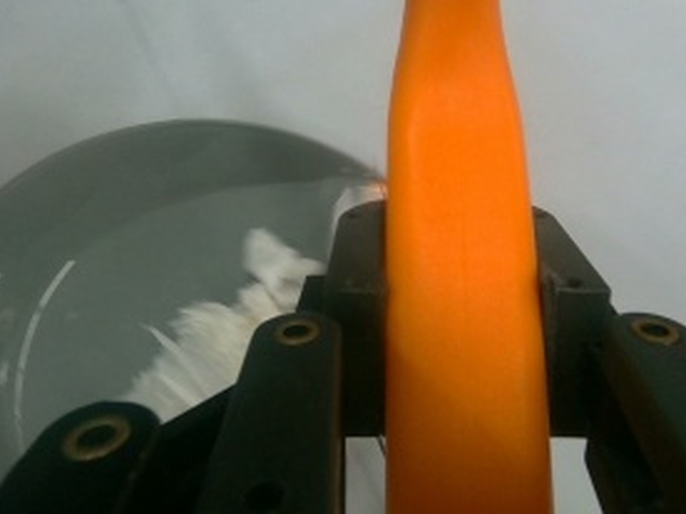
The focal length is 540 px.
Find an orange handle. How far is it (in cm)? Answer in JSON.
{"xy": [466, 423], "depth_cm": 7.2}
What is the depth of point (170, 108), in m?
0.265
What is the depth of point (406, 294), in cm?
8.0
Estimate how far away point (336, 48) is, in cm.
27.1
